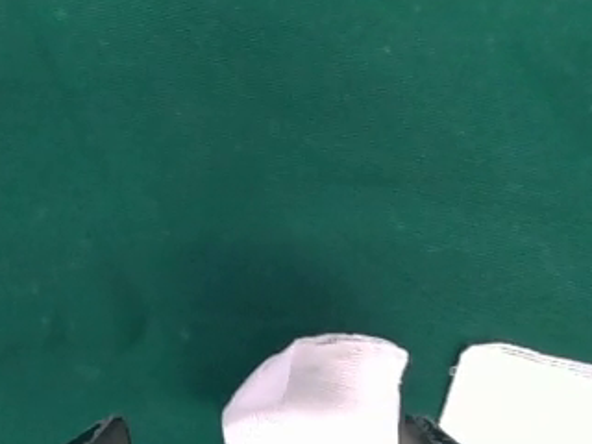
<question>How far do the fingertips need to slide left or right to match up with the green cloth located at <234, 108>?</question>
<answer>Left by 0.3 inches.</answer>
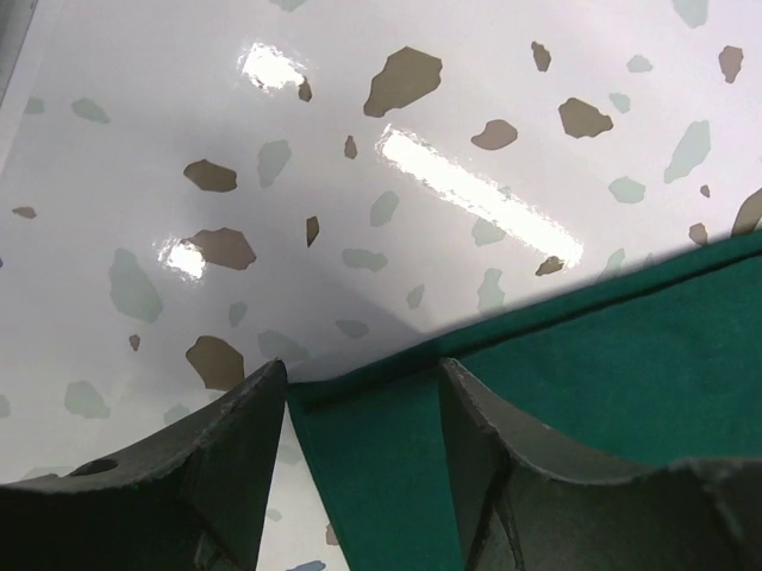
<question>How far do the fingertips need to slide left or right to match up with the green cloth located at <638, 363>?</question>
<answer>Right by 4.1 inches.</answer>
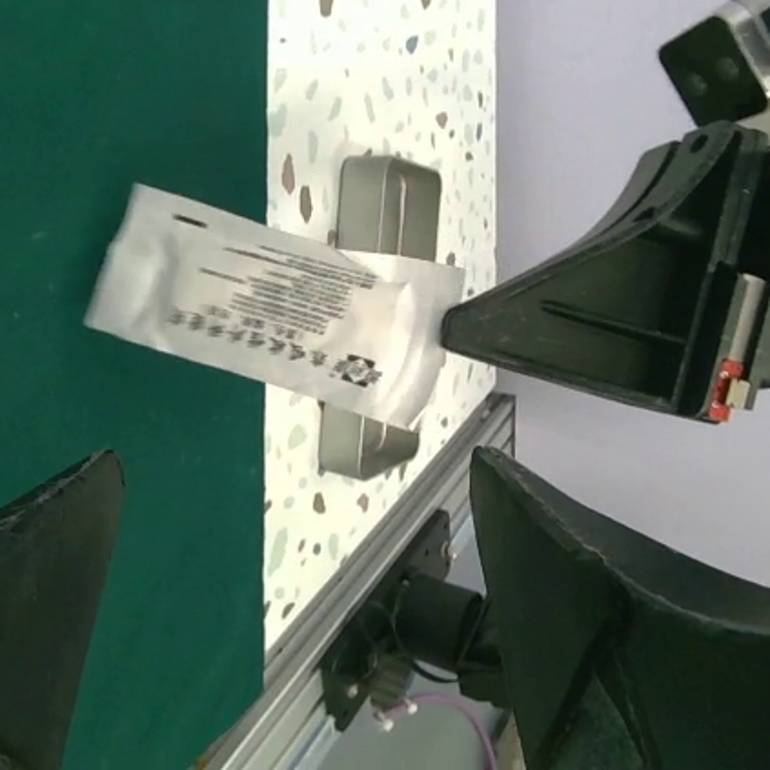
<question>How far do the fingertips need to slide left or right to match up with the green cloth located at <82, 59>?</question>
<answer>Left by 3.3 inches.</answer>
